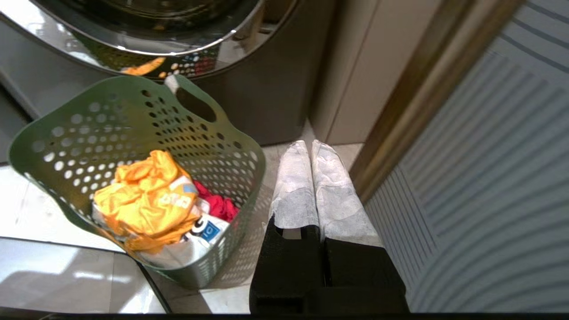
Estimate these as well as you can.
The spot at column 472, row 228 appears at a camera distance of 27.4 centimeters.
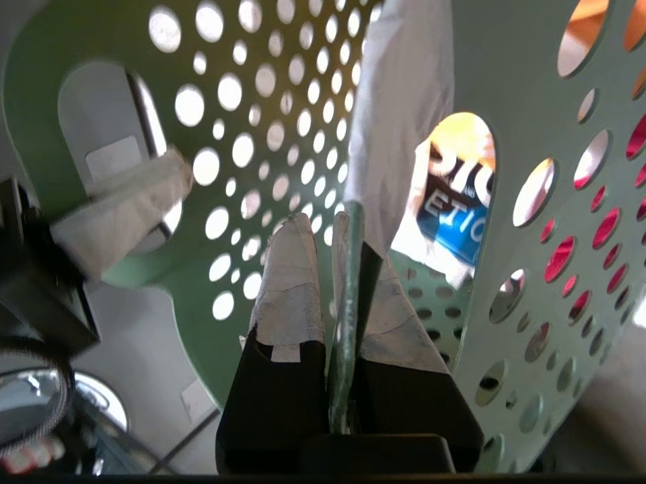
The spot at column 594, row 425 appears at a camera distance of 54.2 centimeters.
